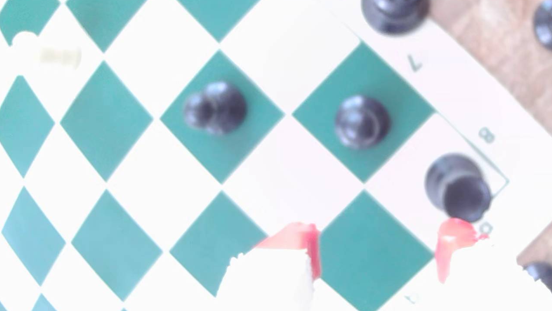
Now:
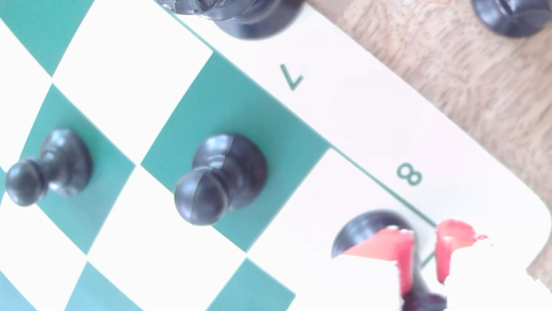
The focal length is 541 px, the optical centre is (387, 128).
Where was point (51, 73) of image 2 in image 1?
[218, 41]
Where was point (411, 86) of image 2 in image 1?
[492, 76]
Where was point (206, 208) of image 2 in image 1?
[366, 132]
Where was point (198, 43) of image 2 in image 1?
[350, 35]
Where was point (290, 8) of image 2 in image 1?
[418, 18]
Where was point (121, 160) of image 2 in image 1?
[272, 111]
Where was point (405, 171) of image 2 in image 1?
[484, 133]
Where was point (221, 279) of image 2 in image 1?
[343, 206]
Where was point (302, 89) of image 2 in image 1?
[421, 72]
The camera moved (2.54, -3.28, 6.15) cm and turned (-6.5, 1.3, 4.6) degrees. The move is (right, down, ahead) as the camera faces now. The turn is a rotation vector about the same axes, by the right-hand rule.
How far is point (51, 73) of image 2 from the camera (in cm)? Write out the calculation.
Match in image 1: (218, 41)
Lens distortion: too large to triangulate
Depth by eye ≈ 12.3 cm
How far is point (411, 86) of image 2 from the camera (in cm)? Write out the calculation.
Match in image 1: (492, 76)
Lens distortion: small
Corrected for the turn = (492, 76) rotated by (6.5, -1.3, -4.6) degrees = (474, 6)
Disparity in y = 6 - 86 = -80 px
Pixels from centre = 6 - 128 = -122 px
Depth = (focal length * move down - pixels from centre * move ahead) / disparity = (541 * (-3.28) - (-122) * 6.15) / (-80) = (-1774.48 - (-750.3)) / (-80) = -1024.18 / (-80) = 12.8 cm
